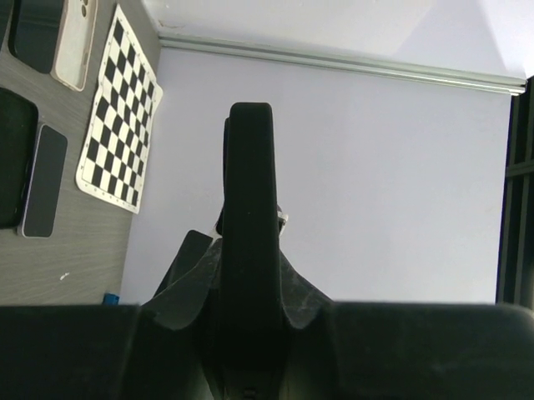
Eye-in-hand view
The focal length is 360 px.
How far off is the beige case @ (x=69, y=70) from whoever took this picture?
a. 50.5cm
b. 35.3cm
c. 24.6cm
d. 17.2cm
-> a
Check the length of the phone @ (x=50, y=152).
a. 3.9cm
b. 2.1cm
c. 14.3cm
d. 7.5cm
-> c
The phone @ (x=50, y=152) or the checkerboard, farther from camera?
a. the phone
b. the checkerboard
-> b
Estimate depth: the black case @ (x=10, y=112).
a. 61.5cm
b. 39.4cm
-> b
